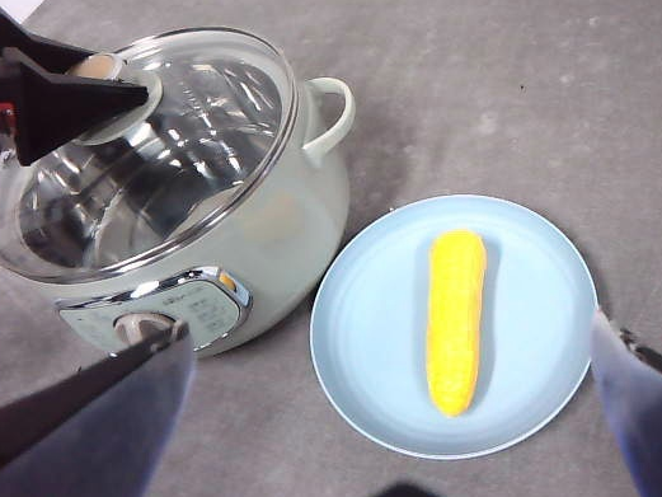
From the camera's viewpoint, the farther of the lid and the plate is the lid.
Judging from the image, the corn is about five inches long.
